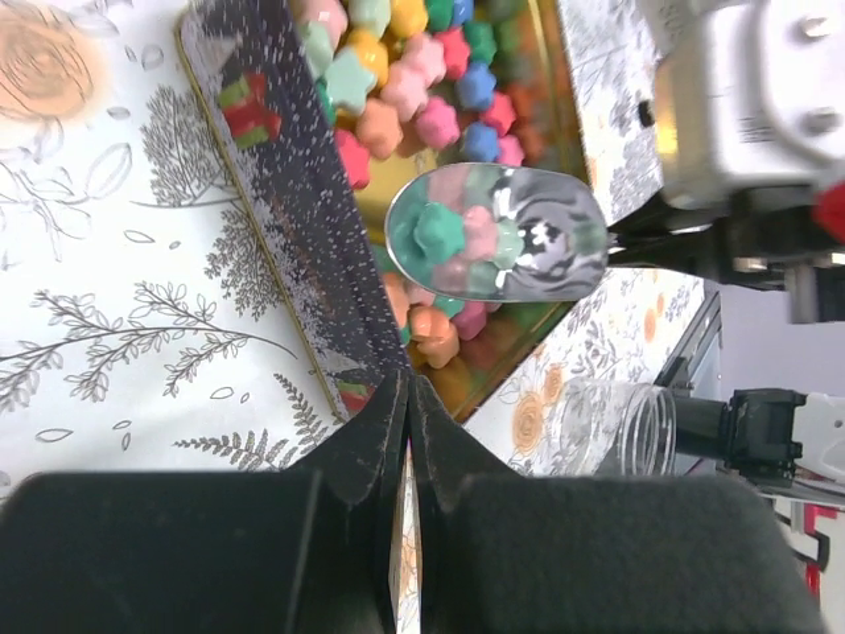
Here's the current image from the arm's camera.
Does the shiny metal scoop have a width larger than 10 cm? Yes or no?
no
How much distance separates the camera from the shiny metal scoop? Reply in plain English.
In this image, the depth of the shiny metal scoop is roughly 23.8 cm.
